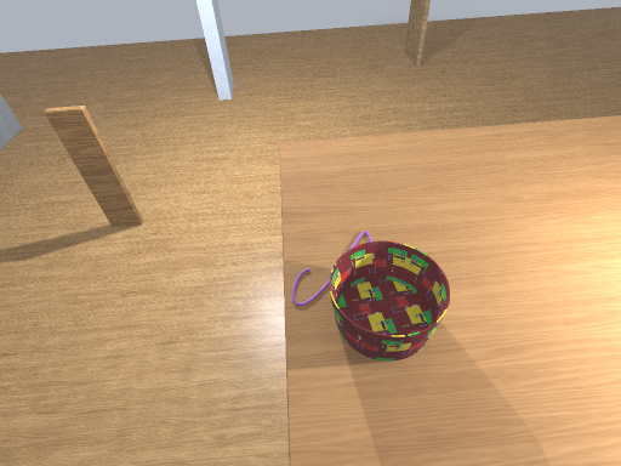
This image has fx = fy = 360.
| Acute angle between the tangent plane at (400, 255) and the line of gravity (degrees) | 6 |
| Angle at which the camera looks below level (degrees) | 44 |
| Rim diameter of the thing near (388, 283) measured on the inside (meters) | 0.168 |
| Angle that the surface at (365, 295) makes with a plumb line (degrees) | 90 |
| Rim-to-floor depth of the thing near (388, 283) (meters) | 0.084 |
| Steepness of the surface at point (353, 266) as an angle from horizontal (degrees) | 83 |
